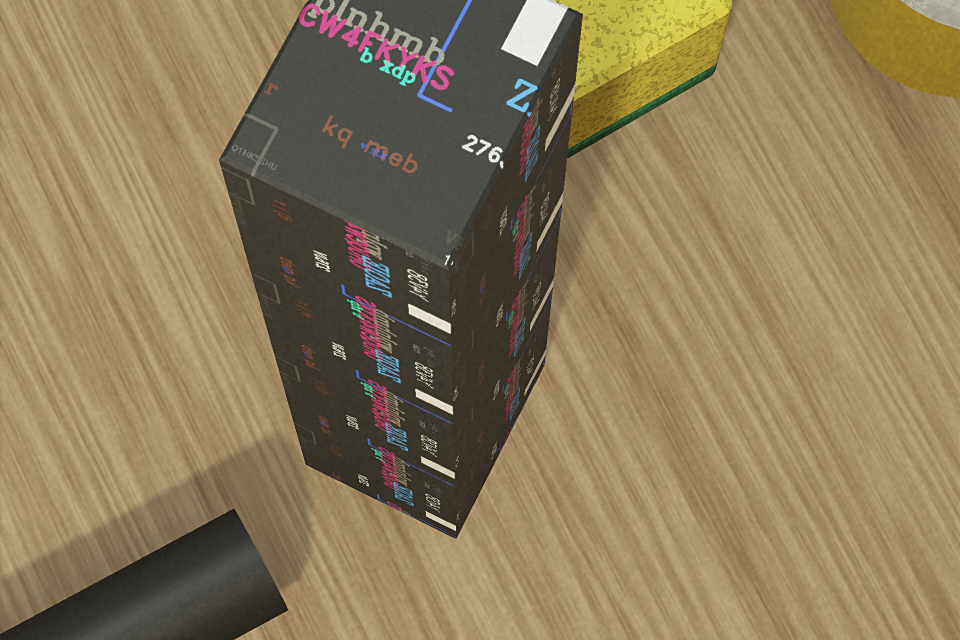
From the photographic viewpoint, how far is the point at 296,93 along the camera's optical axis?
38.2 centimetres

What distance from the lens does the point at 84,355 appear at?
58.9 cm

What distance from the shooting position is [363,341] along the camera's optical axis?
444 mm

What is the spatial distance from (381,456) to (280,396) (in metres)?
0.062

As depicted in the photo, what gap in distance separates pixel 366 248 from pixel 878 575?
0.741 feet

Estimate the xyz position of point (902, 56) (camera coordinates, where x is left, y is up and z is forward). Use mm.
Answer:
(-94, 59, 593)

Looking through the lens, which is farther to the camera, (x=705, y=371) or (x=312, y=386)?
(x=705, y=371)

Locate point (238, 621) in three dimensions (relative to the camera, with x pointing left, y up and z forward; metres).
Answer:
(0.050, -0.063, 0.554)

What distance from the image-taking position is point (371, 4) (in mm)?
386

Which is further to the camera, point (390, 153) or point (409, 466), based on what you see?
point (409, 466)

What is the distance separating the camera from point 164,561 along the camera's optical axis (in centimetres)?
55.3

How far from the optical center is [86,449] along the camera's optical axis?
0.583m

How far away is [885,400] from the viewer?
587 millimetres

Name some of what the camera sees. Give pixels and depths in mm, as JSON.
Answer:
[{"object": "box", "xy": [408, 232], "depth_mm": 377}]

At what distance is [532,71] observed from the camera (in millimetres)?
384

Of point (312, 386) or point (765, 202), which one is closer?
point (312, 386)

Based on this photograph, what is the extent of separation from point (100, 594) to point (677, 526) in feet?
0.412

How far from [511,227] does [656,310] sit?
175mm
